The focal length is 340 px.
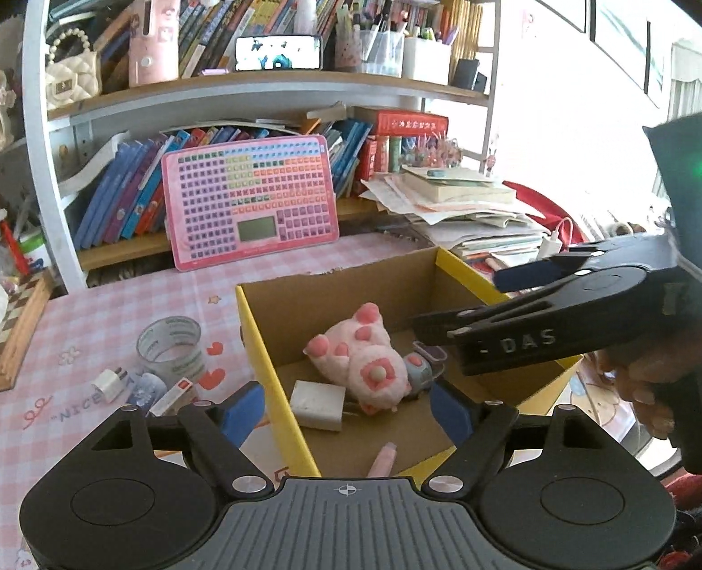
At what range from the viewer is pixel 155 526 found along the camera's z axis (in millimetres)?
40

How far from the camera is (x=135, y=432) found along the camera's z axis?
0.226 feet

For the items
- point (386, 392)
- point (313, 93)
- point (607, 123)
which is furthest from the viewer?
point (607, 123)

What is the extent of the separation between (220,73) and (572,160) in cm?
165.2

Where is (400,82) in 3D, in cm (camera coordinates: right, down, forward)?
(9.7, -40.4, 57.5)

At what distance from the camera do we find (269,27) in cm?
48.2

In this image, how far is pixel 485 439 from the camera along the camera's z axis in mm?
74

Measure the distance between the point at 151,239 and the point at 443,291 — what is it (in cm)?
53.2

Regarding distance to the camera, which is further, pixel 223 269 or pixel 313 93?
pixel 313 93

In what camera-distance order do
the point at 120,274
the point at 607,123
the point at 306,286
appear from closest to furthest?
the point at 306,286 → the point at 120,274 → the point at 607,123

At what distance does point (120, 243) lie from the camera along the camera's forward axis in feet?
1.794

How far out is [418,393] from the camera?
33.4cm

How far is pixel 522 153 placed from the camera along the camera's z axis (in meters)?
1.208

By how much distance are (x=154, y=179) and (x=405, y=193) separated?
496mm

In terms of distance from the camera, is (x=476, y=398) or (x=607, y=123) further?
(x=607, y=123)

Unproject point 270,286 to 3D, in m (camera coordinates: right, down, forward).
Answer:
(-0.077, 0.001, 0.313)

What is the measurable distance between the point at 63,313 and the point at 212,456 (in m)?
0.578

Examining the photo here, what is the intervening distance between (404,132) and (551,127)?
0.972 m

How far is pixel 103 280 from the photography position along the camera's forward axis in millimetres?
516

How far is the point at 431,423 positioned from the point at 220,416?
0.873ft

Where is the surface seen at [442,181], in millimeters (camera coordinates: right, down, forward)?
(180, -207, 628)

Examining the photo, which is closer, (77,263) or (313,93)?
(77,263)

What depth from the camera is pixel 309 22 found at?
478 mm
